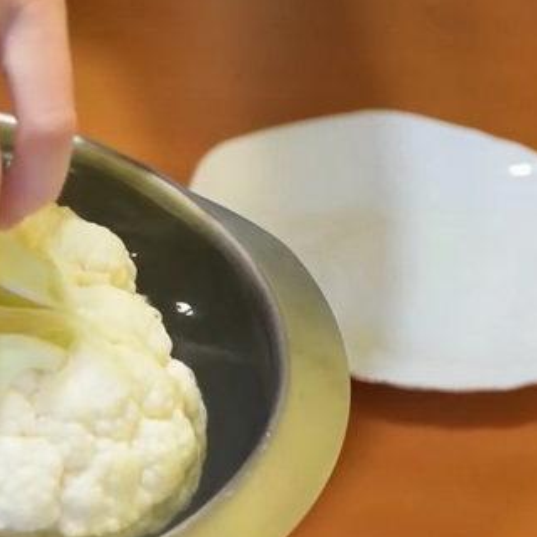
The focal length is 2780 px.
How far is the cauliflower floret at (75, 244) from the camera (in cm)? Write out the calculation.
Edges: (42, 210), (130, 292)
True size ≈ 4.1 cm
Apparent size = √((130 − 42)² + (292 − 210)²) = 120 px
Depth = focal length × true size / apparent size = 2780 × 4.1 / 120 = 95.0 cm
